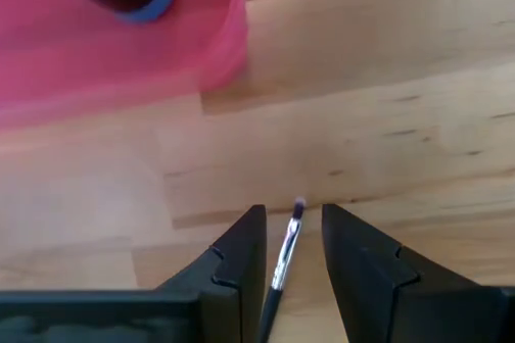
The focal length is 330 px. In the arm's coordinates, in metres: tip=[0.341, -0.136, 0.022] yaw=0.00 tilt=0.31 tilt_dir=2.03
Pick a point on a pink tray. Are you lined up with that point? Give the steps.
Pink tray: at (35, 50)
Spot straight below the gripper: (304, 196)
Error right in the image ≈ -0.121 m
Error up in the image ≈ 0.063 m
Image right, in the arm's axes = (cos(yaw), sin(yaw)) = (cos(0.00), sin(0.00)) = (1.000, 0.000)
Image up, in the arm's axes = (-sin(yaw), cos(yaw)) = (0.000, 1.000)
Move = error right × image right + error up × image up = -0.121 × (1.000, 0.000) + 0.063 × (0.000, 1.000) = (-0.121, 0.063) m
Target = tip + move = (0.341, -0.136) + (-0.121, 0.063) = (0.220, -0.073) m
Length of the move = √((-0.121)² + 0.063²) = 0.136 m
Lined up (within 0.02 m)? 0.136 ≥ 0.02, so no
